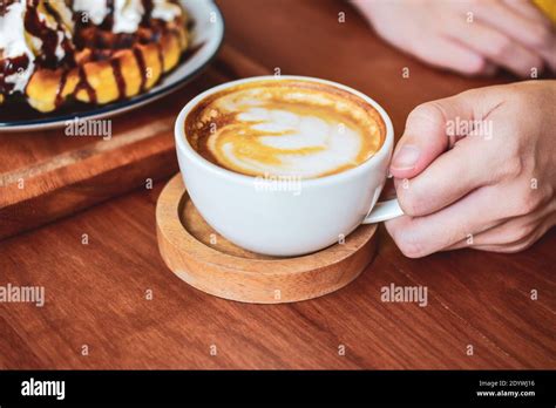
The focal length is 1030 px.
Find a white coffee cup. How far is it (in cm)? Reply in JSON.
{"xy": [290, 206], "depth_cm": 48.9}
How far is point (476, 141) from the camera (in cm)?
51.6
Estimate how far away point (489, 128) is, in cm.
52.6
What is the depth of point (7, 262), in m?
0.533
